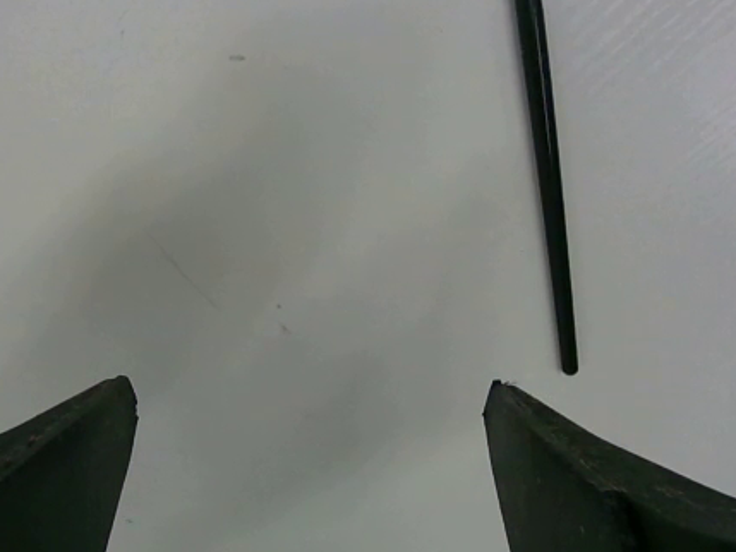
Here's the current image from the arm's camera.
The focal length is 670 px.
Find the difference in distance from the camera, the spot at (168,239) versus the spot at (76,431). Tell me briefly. I'd say 11.7cm.
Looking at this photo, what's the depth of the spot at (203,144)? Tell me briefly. 21.7cm.
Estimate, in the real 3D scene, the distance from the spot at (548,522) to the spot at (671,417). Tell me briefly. About 16.2cm, straight-line.
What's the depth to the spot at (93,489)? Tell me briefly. Approximately 12.1cm.
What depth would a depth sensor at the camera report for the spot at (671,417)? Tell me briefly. 24.6cm or so.
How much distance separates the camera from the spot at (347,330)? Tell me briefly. Roughly 24.1cm.
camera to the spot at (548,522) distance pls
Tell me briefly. Maybe 10.6cm.
